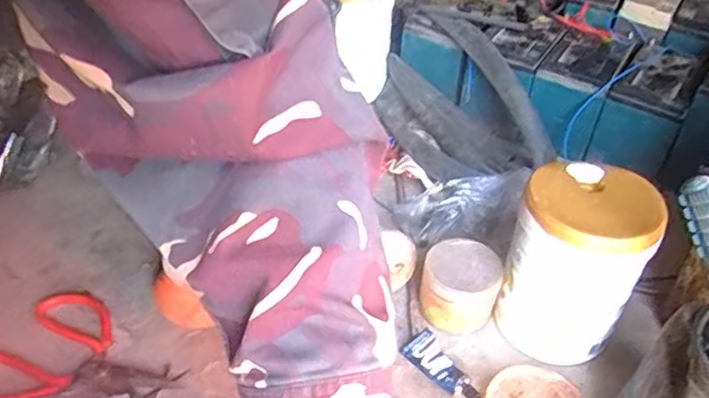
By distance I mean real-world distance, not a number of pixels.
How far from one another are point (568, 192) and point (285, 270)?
350 millimetres

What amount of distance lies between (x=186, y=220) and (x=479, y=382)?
37.6 centimetres

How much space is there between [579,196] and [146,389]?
0.443 meters

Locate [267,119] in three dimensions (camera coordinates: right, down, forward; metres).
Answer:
(-0.041, -0.037, 0.294)

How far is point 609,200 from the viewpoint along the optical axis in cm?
54.5

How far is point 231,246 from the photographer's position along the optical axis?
1.015 feet

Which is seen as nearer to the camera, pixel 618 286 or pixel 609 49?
pixel 618 286

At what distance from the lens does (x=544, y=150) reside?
79.0cm

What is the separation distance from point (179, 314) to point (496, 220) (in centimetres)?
38.2

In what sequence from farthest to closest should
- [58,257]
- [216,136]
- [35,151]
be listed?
1. [35,151]
2. [58,257]
3. [216,136]

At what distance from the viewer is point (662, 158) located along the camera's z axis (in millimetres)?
784

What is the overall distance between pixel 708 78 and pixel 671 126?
7.0 cm

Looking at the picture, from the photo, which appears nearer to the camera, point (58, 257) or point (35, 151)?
point (58, 257)

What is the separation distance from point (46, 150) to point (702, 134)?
0.861m

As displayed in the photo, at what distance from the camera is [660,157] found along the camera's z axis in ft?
2.577

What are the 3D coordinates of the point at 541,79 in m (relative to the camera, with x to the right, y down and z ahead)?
(0.257, -0.162, 0.836)

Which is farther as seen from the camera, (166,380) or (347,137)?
(166,380)

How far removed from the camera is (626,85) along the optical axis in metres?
0.803

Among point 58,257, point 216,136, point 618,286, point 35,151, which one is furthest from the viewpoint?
point 35,151

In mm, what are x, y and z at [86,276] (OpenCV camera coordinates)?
(-298, 88, 687)

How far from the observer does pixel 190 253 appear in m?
0.329

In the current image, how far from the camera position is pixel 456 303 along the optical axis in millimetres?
608

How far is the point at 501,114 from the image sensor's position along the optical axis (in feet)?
2.935
